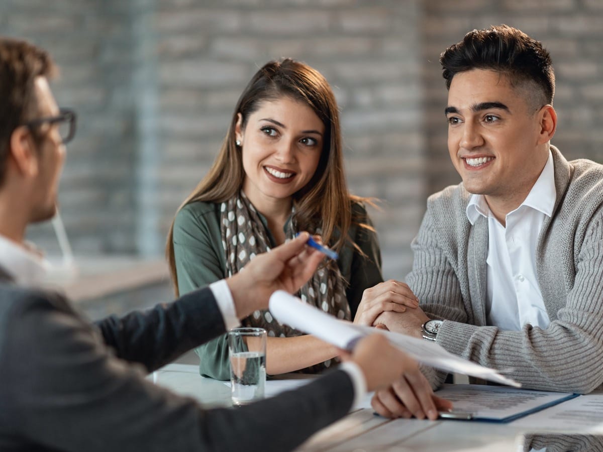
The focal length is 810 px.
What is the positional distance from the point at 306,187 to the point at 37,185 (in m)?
1.24

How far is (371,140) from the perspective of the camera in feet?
15.8

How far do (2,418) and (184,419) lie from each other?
193 mm

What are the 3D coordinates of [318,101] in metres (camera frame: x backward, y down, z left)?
(-2.10, -0.32, -0.04)

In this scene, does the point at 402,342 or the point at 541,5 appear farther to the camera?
the point at 541,5

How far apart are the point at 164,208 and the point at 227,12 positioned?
120 cm

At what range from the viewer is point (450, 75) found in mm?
1971

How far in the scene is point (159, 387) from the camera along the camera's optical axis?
3.13 feet

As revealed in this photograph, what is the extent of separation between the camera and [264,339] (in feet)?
4.84

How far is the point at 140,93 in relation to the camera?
5048 mm

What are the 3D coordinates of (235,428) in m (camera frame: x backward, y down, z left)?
(-0.93, 0.23, 0.08)

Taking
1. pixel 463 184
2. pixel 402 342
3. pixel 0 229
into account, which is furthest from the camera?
pixel 463 184

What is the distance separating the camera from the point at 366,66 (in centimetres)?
476

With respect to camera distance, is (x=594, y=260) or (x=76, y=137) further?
(x=76, y=137)

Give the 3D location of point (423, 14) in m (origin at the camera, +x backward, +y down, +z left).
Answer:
(-5.18, -1.35, -0.78)

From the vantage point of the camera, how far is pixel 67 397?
0.87 meters

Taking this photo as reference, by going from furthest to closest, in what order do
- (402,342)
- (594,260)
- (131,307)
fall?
(131,307) → (594,260) → (402,342)

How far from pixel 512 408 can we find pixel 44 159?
893 millimetres

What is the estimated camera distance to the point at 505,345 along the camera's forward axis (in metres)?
1.58

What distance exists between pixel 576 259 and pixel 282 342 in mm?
670

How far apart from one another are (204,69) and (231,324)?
3542 mm

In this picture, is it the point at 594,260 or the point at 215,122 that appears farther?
the point at 215,122

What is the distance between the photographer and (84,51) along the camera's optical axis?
16.7 ft
